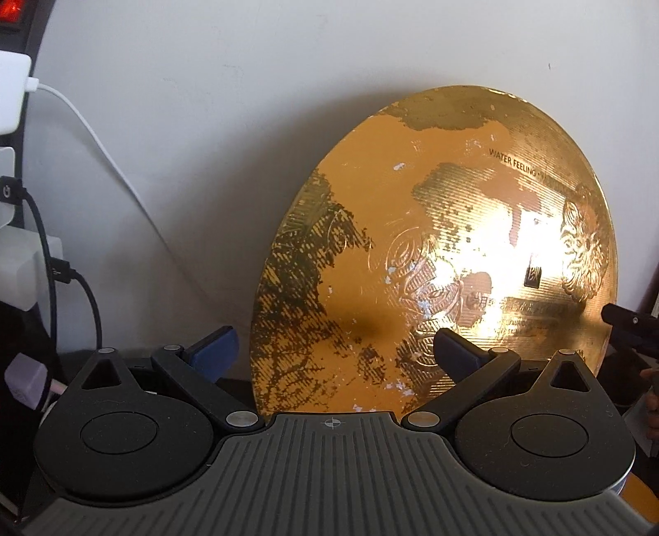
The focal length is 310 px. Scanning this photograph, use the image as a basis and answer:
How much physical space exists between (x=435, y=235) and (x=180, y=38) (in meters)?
0.20

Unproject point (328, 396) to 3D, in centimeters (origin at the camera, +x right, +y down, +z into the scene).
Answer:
(-0.4, 6.7, 14.1)

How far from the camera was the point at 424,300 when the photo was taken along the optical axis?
0.464 feet

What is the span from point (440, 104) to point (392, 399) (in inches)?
6.07

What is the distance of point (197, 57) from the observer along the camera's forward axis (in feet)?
0.49

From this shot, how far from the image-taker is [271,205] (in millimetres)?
205

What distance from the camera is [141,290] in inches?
8.31

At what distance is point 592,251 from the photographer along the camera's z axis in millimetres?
172

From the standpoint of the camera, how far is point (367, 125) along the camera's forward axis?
5.16 inches

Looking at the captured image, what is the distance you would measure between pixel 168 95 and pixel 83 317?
0.21 meters

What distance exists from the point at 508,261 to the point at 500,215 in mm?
26

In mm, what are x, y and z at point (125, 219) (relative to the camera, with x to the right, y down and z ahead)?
(-155, -29, 185)

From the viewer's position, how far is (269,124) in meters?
0.18

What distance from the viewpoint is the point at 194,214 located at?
0.20 meters

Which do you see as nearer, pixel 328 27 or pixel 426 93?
pixel 426 93

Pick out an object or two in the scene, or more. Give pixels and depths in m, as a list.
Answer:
- white wall (206,103): 0.167 m

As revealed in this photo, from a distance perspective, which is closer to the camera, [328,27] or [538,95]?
[328,27]
